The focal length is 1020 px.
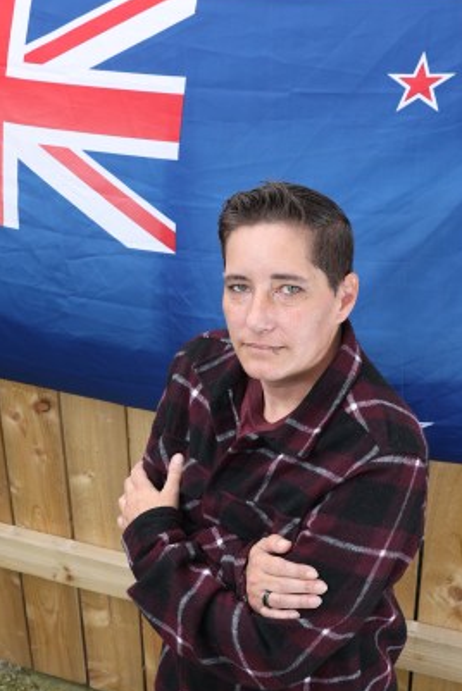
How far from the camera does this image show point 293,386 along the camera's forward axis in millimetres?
1803

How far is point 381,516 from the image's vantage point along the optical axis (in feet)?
5.63

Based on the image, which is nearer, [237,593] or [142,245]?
[237,593]

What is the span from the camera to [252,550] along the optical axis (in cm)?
172

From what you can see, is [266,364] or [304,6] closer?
[266,364]

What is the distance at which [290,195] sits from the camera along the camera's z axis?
166cm

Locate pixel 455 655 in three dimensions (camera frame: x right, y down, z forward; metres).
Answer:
(0.63, 0.87, 2.91)

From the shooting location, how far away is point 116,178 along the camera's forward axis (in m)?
2.54

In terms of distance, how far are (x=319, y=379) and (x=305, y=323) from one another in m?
0.13

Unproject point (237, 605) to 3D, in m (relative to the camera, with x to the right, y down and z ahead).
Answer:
(0.01, 0.45, 1.78)

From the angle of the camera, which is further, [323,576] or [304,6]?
[304,6]

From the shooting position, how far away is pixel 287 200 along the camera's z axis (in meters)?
1.66

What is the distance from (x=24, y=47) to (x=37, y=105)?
0.15 m

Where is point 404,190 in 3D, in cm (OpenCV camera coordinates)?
(39, -35, 225)

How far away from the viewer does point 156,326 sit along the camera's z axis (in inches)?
105

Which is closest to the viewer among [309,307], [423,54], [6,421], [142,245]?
[309,307]

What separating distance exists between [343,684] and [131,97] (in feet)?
4.62

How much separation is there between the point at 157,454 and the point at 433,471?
965mm

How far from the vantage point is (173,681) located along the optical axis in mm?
2226

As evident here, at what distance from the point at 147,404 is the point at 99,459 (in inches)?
17.7

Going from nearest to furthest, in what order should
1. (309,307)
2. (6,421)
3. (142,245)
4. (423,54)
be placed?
1. (309,307)
2. (423,54)
3. (142,245)
4. (6,421)

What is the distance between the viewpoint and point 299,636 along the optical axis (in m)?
1.73

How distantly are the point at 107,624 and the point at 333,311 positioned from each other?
6.93ft
